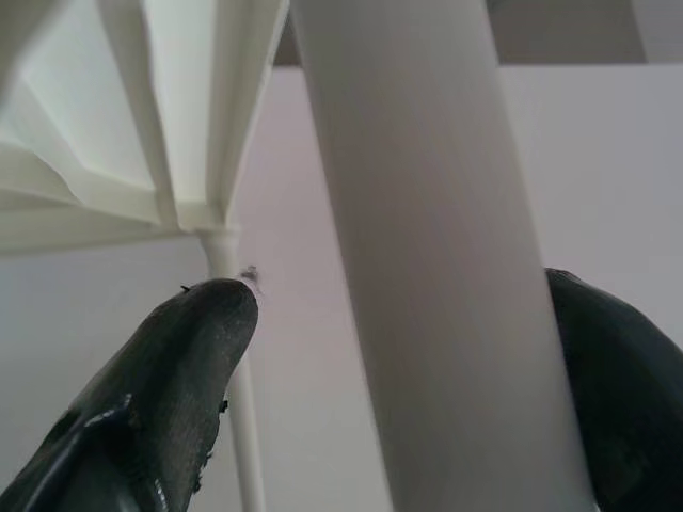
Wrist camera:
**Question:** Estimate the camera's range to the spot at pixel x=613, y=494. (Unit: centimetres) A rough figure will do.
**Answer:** About 6 cm from the camera.

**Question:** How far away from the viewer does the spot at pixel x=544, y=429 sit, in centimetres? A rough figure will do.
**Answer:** Looks like 7 cm.

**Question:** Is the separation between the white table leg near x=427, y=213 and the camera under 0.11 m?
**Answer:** Yep.

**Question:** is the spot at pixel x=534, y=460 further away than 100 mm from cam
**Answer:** Nope.

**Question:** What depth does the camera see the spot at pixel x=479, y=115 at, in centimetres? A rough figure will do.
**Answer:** 7 cm or so.

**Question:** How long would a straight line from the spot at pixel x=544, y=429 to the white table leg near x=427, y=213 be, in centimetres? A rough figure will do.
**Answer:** Looks like 4 cm.

